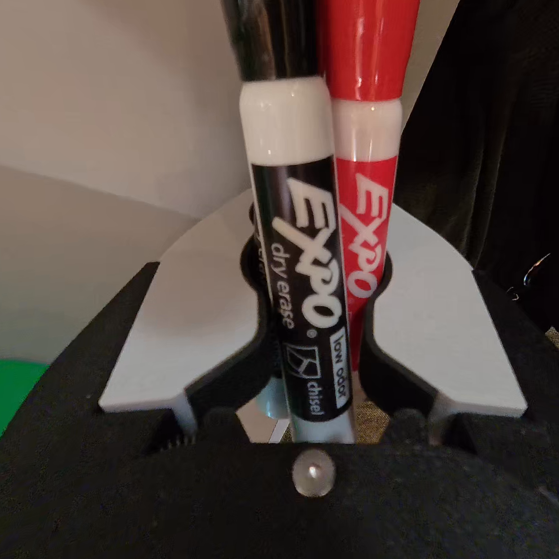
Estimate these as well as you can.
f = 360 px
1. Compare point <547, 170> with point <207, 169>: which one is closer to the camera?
point <207, 169>
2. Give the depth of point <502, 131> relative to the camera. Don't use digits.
two hundred thirteen millimetres
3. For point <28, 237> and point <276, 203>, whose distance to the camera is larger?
point <28, 237>
